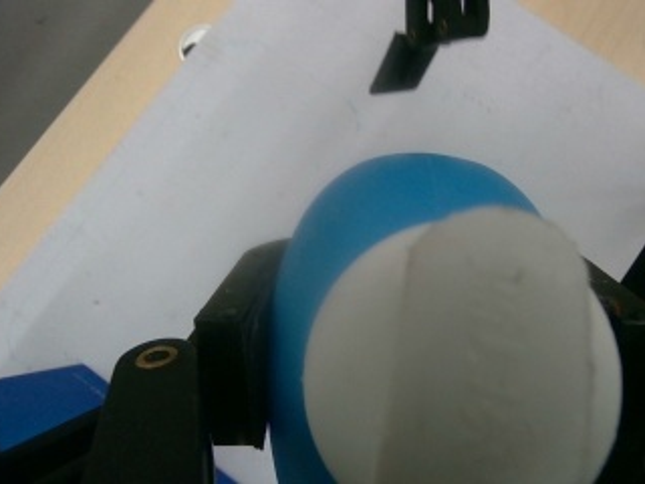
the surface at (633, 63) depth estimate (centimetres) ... 43
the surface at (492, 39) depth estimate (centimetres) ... 45
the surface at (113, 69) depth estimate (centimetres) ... 52
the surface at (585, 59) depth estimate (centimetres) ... 43
